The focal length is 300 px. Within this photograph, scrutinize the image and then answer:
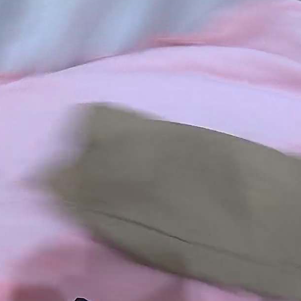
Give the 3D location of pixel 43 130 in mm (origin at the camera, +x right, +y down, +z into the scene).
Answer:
(-91, -20, 246)

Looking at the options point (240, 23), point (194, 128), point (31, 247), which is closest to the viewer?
point (31, 247)

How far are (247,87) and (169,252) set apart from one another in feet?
0.80

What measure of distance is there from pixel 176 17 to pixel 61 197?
0.30 m

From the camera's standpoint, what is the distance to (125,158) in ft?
0.73

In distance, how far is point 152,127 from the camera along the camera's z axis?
24.6cm

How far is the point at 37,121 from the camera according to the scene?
250 mm

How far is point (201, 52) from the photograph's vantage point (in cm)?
38.9

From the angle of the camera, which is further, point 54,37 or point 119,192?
point 54,37

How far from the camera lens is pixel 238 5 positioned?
0.43 metres

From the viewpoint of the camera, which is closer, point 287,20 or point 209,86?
point 209,86

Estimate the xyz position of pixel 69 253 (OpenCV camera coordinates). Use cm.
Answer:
(-5.3, 6.1, 17.7)

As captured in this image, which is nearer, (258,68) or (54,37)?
(54,37)

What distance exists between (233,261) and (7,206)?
0.16m

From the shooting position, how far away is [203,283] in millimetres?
174

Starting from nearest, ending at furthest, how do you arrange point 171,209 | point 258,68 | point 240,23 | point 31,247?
1. point 31,247
2. point 171,209
3. point 258,68
4. point 240,23

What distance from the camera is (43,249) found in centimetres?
17.6

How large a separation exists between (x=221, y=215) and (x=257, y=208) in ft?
0.10

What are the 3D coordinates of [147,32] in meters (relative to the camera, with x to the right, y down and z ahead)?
(-0.010, -0.158, 0.386)

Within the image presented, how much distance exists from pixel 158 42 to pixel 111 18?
89 millimetres

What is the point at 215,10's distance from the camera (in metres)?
0.41

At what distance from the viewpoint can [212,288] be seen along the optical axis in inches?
6.76

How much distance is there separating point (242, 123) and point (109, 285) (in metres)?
0.21
